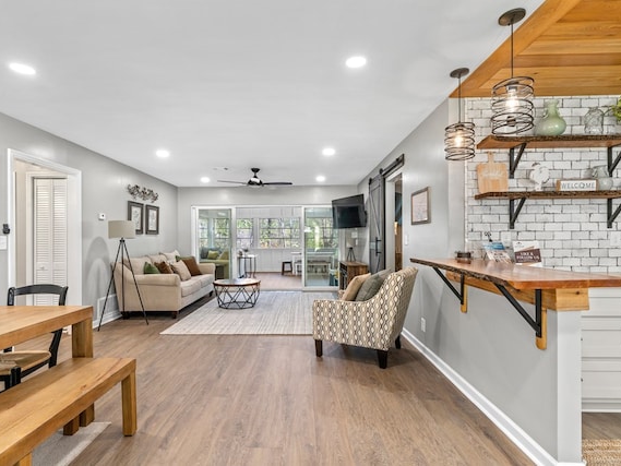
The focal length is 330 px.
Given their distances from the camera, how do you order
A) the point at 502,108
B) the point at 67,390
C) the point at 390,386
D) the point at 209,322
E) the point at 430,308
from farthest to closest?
the point at 209,322 → the point at 430,308 → the point at 390,386 → the point at 502,108 → the point at 67,390

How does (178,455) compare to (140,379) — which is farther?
(140,379)

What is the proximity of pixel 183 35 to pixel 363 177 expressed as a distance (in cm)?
513

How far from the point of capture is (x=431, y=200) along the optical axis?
10.8 feet

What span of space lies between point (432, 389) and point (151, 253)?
5404mm

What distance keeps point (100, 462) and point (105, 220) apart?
381 cm

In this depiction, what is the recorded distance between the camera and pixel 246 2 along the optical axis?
169 centimetres

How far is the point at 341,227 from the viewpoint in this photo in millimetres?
6800

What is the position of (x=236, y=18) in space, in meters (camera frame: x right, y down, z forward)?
(-0.41, -1.18, 1.80)

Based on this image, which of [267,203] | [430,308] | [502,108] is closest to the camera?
[502,108]

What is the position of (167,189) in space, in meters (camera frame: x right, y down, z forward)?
(-3.06, -0.93, 6.99)

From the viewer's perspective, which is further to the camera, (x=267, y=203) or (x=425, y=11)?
(x=267, y=203)

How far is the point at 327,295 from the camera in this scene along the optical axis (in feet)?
23.2

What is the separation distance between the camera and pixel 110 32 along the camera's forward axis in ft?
6.17

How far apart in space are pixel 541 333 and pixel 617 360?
101 cm

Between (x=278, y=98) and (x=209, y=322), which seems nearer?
(x=278, y=98)

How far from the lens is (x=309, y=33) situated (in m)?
1.96

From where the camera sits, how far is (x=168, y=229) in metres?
7.02

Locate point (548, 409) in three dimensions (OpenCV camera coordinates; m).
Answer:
(1.21, 0.91, 1.76)

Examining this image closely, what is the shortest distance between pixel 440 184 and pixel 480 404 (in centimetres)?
177

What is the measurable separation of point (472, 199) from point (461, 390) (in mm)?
1518

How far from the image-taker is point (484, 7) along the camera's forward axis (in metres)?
1.79

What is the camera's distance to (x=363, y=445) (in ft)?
6.41
